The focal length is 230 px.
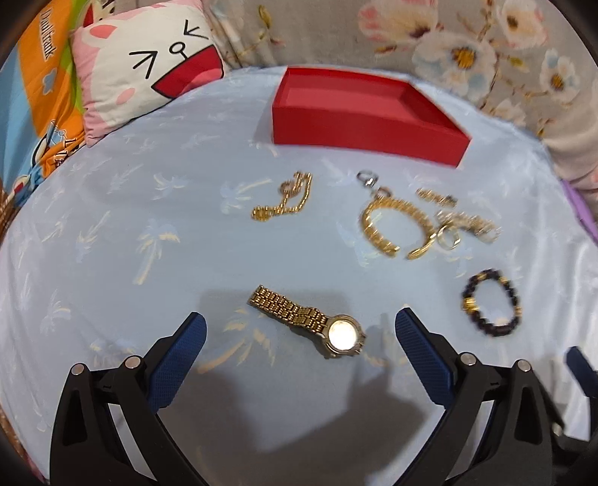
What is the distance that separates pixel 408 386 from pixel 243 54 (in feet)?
2.292

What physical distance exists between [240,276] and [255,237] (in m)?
0.032

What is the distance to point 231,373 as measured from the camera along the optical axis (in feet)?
0.344

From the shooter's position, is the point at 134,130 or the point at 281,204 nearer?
the point at 281,204

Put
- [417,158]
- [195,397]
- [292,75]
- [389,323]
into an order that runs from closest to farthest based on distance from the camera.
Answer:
[195,397]
[389,323]
[417,158]
[292,75]

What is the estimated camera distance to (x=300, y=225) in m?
0.169

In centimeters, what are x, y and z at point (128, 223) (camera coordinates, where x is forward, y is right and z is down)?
(16.4, -15.0, -1.7)

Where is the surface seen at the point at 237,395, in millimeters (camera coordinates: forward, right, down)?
(98, -32, 78)

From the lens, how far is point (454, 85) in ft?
1.255

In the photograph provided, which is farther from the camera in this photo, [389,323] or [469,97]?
[469,97]

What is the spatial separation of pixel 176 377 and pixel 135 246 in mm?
123

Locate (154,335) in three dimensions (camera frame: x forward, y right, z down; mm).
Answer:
(112, -87, 56)

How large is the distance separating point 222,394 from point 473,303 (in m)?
0.168

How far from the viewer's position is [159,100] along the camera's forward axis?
1.125 feet

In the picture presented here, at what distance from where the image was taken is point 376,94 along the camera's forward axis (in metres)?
0.374

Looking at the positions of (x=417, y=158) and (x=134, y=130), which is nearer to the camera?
(x=417, y=158)

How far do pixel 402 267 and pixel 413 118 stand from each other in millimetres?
322

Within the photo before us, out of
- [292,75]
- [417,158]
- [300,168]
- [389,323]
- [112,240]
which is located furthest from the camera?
[292,75]

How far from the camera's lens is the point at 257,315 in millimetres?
126

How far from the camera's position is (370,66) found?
424mm

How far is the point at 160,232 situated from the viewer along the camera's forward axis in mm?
160

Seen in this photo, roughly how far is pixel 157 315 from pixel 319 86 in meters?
0.446

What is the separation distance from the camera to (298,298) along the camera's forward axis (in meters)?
0.134
